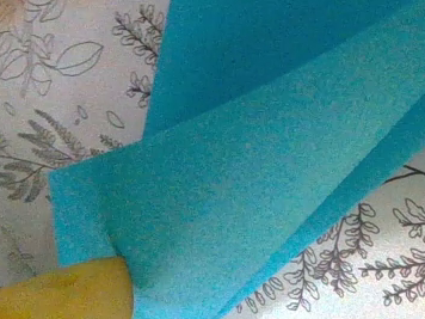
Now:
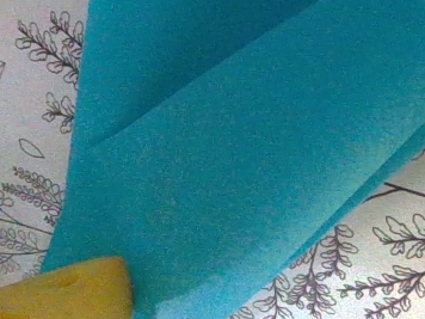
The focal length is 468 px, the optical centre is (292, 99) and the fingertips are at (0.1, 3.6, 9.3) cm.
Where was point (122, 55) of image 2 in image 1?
[190, 54]
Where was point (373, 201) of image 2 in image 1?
[393, 182]
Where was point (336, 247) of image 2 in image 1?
[359, 226]
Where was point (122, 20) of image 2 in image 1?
[192, 24]
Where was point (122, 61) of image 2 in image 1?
[189, 58]
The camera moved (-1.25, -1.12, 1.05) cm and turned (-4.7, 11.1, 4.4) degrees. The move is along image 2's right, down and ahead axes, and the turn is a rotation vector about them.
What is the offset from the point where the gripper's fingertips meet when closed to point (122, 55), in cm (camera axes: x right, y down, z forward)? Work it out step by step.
In image 1: (190, 54)
Lens distortion: small
With the camera's turn undone = (190, 54) rotated by (4.7, -11.1, -4.4) degrees = (83, 23)
Disparity in x = 83 - 122 = -39 px
Pixels from centre = 83 - 292 = -209 px
Depth = (focal length × move right - pixels from centre × move ahead) / disparity = (468 × (-1.25) - (-209) × 1.05) / (-39) = (-585 - (-219.45)) / (-39) = -365.55 / (-39) = 9.4 cm
Right of the camera = (x - centre x) × depth / focal length = (122 - 292) × 9.4 / 468 = -3.4 cm
Down from the camera = (y - centre y) × depth / focal length = (55 - 99) × 9.4 / 468 = -0.9 cm
From the fingertips = (right, down, depth) - fingertips = (-3.4, -0.9, 9.4) - (0.1, 3.6, 9.3) = (-3.5, -4.5, 0.1) cm
Between the fingers? no
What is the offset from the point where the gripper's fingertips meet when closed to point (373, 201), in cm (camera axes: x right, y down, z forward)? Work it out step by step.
In image 1: (393, 182)
Lens distortion: small
With the camera's turn undone = (393, 182) rotated by (4.7, -11.1, -4.4) degrees = (305, 137)
Disparity in x = 305 - 373 = -68 px
Pixels from centre = 305 - 292 = 13 px
Depth = (focal length × move right - pixels from centre × move ahead) / disparity = (468 × (-1.25) - 13 × 1.05) / (-68) = (-585 - 13.65) / (-68) = -598.65 / (-68) = 8.8 cm
Right of the camera = (x - centre x) × depth / focal length = (373 - 292) × 8.8 / 468 = 1.5 cm
Down from the camera = (y - centre y) × depth / focal length = (201 - 99) × 8.8 / 468 = 1.9 cm
From the fingertips = (right, down, depth) - fingertips = (1.5, 1.9, 8.8) - (0.1, 3.6, 9.3) = (1.4, -1.7, -0.5) cm
Between the fingers? maybe
